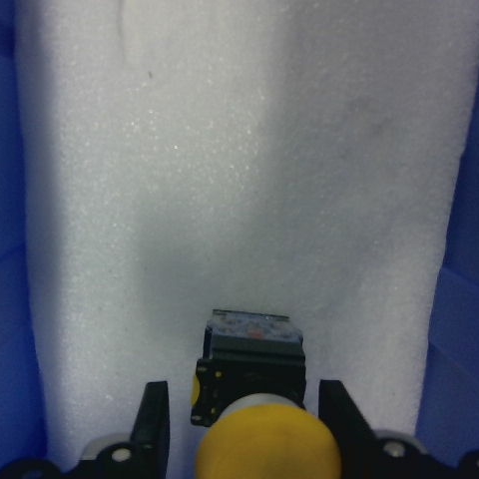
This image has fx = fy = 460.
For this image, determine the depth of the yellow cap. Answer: 4.7 inches
